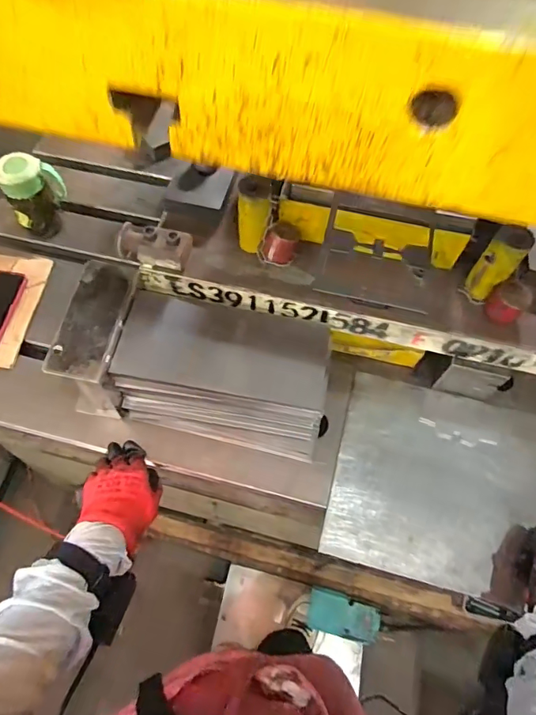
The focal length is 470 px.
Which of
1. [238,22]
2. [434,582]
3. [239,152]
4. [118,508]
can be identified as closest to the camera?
[238,22]

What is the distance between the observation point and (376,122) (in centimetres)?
23.9

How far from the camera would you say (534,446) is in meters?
0.658

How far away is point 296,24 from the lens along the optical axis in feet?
0.681

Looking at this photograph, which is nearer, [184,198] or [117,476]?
[117,476]

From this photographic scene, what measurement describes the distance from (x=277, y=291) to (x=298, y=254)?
2.29 inches

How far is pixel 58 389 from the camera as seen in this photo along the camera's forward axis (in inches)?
29.69

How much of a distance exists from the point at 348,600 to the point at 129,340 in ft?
3.189

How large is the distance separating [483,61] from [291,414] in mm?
477

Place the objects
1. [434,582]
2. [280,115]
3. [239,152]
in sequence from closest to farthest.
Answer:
[280,115]
[239,152]
[434,582]

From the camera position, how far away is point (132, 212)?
2.796 feet

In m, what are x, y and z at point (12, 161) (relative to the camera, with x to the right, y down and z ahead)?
(-0.379, -0.290, 0.689)

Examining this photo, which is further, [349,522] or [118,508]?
[349,522]

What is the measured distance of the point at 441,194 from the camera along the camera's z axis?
26.6 centimetres

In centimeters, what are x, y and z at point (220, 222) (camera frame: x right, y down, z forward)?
(-6.6, -18.5, 64.6)

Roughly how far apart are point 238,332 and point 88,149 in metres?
0.539

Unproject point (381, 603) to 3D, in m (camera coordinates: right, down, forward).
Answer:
(0.312, 0.677, 1.294)

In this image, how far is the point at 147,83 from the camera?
249 millimetres

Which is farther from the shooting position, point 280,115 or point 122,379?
point 122,379

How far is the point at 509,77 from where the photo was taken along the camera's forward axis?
0.207 meters

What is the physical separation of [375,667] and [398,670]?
0.213 feet

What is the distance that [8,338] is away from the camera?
0.694 metres

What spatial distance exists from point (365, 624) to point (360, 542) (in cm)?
76.7
